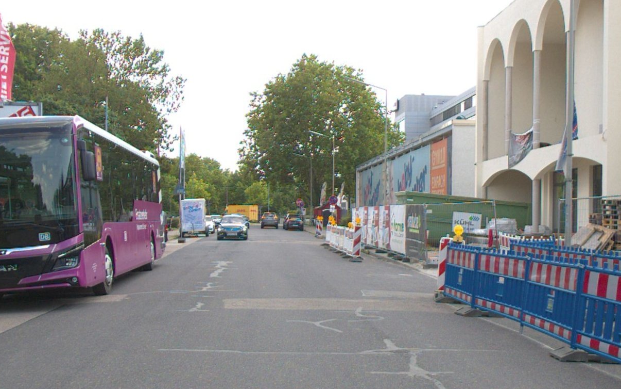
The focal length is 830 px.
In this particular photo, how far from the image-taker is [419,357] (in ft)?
29.2

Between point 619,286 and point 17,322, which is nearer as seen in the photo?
point 619,286

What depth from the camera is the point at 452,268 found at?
15.7 m

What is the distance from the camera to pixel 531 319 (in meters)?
11.5

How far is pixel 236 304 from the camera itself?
1388 centimetres

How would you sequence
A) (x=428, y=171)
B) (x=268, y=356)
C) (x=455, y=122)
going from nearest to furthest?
(x=268, y=356) < (x=455, y=122) < (x=428, y=171)

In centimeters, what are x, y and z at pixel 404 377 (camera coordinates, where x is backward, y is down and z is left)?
(-778, 164, -88)

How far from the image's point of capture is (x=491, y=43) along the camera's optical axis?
4561cm

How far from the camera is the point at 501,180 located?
46768mm

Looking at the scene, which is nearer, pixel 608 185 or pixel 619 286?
pixel 619 286

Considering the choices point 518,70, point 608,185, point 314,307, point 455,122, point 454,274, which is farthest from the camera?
point 455,122

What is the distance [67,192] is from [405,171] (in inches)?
2209

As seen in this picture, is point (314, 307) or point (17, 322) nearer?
point (17, 322)

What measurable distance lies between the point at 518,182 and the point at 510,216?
28.6 feet

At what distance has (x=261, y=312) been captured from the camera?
41.6 feet

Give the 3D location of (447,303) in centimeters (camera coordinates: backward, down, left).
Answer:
(-1500, 188, -249)

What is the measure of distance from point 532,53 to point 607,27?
58.4 feet

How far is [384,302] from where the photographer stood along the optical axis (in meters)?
14.5

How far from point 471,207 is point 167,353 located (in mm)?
33740

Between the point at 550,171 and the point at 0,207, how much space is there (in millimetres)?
29979

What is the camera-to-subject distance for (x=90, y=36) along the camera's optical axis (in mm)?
79925

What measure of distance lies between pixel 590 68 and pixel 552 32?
978cm

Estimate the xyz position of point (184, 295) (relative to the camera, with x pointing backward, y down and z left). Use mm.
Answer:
(-15226, 1758, 2303)
